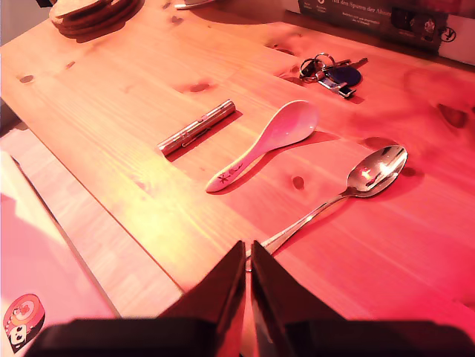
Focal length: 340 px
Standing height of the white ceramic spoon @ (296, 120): 4.1 cm
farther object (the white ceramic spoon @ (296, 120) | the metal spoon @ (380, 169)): The white ceramic spoon
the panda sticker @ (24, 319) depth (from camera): 32.9 cm
